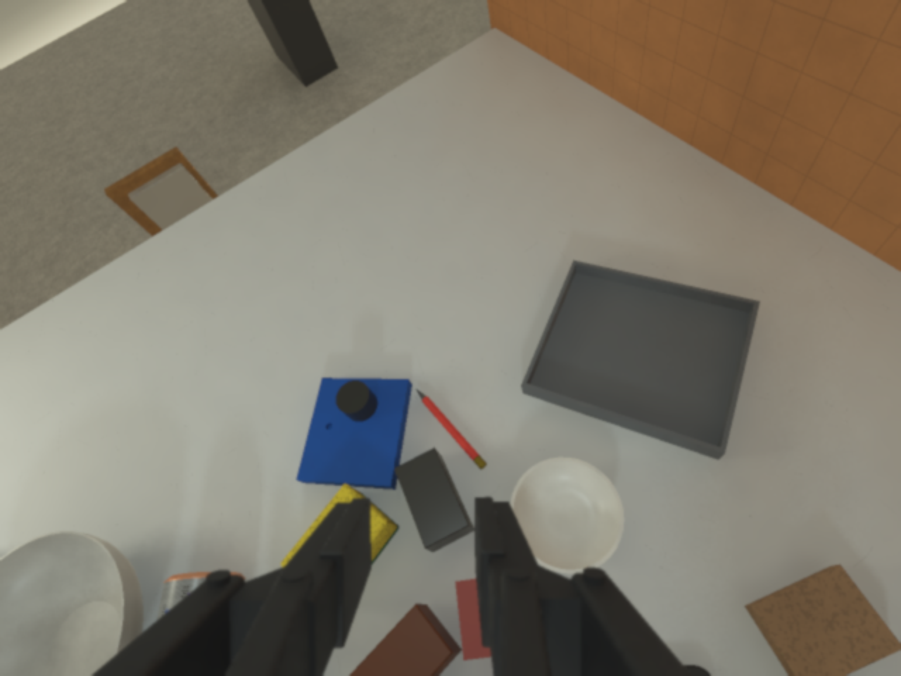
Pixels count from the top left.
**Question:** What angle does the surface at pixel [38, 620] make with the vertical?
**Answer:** 61 deg

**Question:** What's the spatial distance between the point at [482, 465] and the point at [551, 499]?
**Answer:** 7 centimeters

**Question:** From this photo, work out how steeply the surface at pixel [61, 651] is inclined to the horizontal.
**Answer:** 0 deg

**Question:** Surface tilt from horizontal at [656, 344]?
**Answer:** 0 deg

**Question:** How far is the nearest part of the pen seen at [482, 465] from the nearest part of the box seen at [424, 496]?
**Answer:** 2 centimeters

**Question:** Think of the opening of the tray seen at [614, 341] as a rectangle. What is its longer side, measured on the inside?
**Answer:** 17 centimeters

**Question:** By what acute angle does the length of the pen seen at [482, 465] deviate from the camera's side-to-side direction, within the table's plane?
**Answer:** 51 deg

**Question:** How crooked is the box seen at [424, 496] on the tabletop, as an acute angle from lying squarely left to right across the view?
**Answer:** 66 deg

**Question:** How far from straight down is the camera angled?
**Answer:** 32 deg

